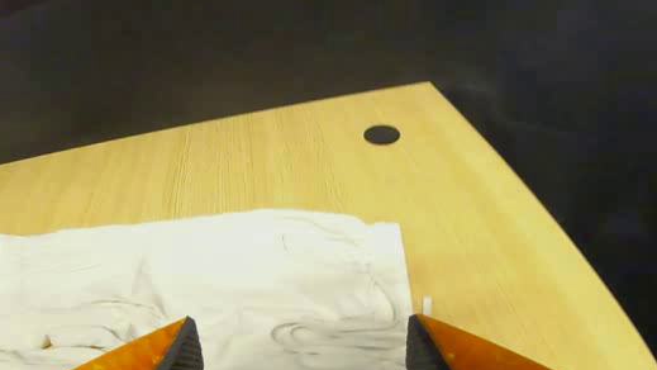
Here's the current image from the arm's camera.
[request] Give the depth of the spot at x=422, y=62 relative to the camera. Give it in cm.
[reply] 59.9
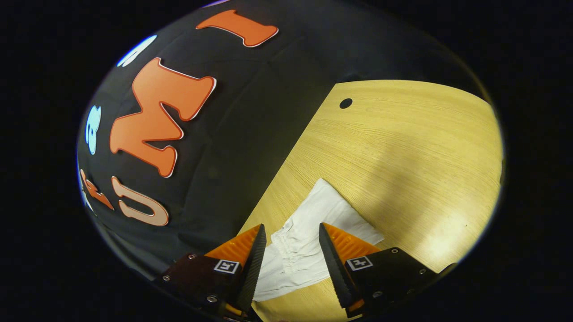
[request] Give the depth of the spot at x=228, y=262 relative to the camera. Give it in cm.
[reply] 6.3
